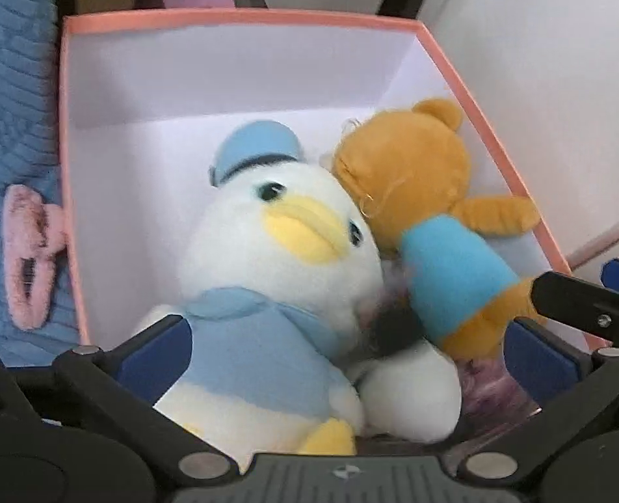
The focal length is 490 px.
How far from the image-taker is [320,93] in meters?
0.474

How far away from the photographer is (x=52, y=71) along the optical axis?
310 millimetres

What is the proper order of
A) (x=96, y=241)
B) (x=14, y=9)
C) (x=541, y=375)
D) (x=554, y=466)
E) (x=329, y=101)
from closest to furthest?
(x=554, y=466) → (x=541, y=375) → (x=14, y=9) → (x=96, y=241) → (x=329, y=101)

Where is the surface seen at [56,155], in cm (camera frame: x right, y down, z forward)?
(-21.7, -8.0, 37.1)

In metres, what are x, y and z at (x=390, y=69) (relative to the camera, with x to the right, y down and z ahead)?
(0.082, -0.189, 0.476)

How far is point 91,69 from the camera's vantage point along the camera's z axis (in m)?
0.342

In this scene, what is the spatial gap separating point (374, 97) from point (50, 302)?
378 mm

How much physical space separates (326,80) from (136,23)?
0.663 ft

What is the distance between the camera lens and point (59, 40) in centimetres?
30.3

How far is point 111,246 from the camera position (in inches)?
13.84

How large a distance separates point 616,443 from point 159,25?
1.261 ft

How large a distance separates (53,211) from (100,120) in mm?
102

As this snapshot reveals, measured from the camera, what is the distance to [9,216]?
32.1 cm

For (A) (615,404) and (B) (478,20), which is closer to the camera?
(A) (615,404)

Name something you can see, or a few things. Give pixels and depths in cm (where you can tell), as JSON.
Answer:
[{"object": "white duck", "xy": [277, 252]}, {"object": "pink box", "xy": [246, 20], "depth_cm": 37.2}, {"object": "pink fuzzy clip", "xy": [28, 252], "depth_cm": 31.4}, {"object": "brown bear", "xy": [415, 181]}]

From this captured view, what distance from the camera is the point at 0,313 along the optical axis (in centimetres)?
31.0

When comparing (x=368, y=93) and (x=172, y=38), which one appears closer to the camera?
(x=172, y=38)

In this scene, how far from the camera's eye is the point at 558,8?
37.8 cm
